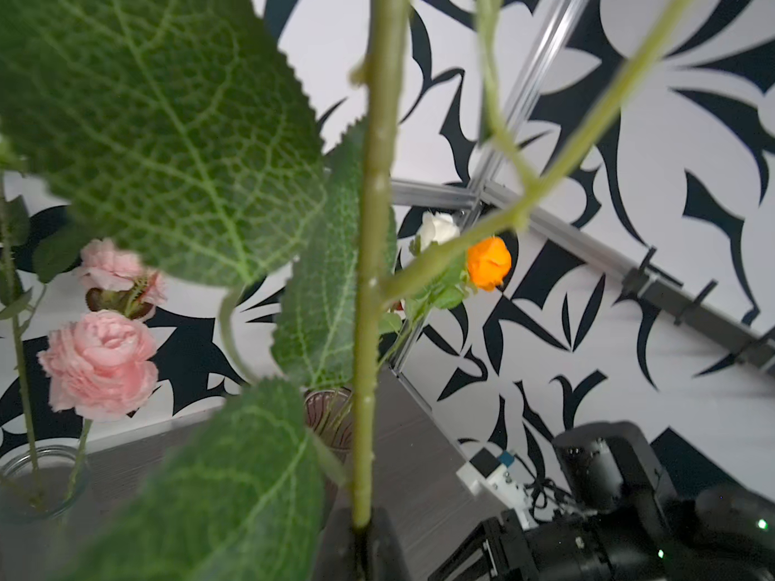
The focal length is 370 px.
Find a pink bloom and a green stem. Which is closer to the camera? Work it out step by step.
Pink bloom: at (96, 363), depth ≈ 25.6 cm
Green stem: at (627, 79), depth ≈ 55.9 cm
Comparison: 25.6 < 55.9
Closer to the camera: pink bloom
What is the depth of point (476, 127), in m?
0.672
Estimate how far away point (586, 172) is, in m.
0.620
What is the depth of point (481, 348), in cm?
80.2
